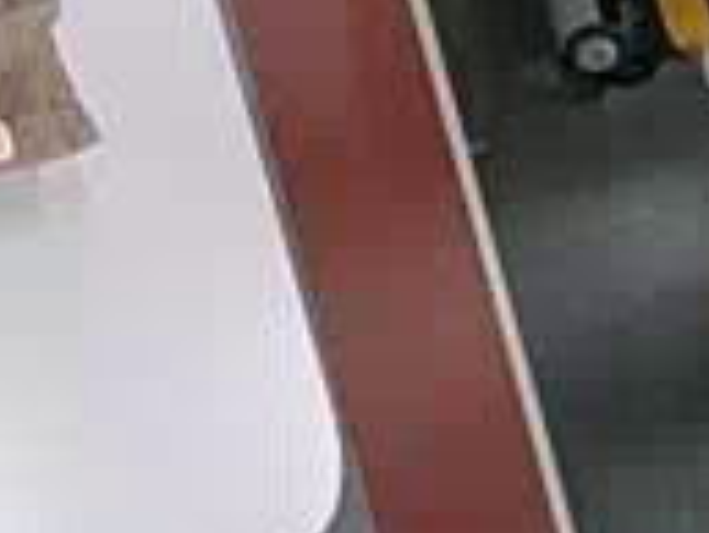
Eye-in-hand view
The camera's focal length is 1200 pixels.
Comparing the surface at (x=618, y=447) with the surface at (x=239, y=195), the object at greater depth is the surface at (x=618, y=447).
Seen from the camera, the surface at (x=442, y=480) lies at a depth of two hundred forty-two centimetres.
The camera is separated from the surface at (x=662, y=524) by three hundred sixty-six centimetres.
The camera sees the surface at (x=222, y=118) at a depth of forty-six centimetres.
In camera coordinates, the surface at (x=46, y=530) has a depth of thirty-three centimetres.
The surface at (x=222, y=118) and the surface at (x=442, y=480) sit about two hundred four centimetres from each other.
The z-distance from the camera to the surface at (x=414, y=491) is two hundred thirty-one centimetres.
